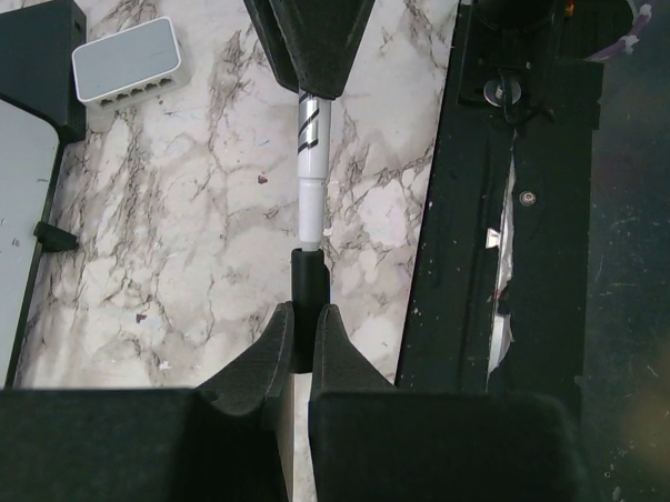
[INFO] range to the marker at <310, 177>: 136 mm
[INFO] the surface at <607, 298> camera range: 312 mm
[INFO] camera range to the cap at <309, 279>: 142 mm
[INFO] nearer item, the surface at <61, 34> vs the surface at <373, 208>: the surface at <373, 208>
